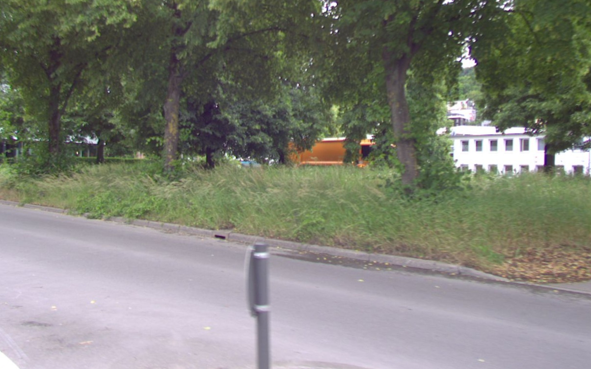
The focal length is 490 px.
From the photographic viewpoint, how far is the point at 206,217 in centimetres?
1152

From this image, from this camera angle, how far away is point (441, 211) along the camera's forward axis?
8.48 m

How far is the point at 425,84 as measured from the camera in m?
12.7

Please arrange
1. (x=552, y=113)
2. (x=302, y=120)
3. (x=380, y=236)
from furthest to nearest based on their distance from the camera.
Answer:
1. (x=302, y=120)
2. (x=552, y=113)
3. (x=380, y=236)

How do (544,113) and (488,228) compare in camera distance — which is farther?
(544,113)

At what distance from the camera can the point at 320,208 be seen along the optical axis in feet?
34.4

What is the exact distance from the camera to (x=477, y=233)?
26.7 ft

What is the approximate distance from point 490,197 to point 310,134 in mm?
17962

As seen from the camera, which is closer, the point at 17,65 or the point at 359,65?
the point at 359,65

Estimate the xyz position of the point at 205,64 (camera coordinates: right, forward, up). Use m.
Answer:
(-2.84, 15.07, 3.68)

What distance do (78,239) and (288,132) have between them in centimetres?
1658

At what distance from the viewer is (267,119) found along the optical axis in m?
25.7

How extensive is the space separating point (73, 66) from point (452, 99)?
603 inches

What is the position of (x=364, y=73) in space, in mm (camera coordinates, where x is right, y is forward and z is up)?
(1699, 12206, 2687)

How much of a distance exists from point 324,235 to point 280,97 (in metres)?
7.88

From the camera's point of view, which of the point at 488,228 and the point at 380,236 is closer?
the point at 488,228

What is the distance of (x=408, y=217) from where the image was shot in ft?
27.4

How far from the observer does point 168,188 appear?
47.9 feet

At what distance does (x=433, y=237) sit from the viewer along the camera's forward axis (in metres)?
8.12

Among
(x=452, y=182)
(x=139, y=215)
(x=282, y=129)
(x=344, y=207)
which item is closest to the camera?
(x=452, y=182)

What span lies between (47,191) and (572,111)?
20.2 meters

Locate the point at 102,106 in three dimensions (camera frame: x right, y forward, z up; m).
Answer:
(-7.63, 18.73, 2.99)

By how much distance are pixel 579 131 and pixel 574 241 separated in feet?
39.7
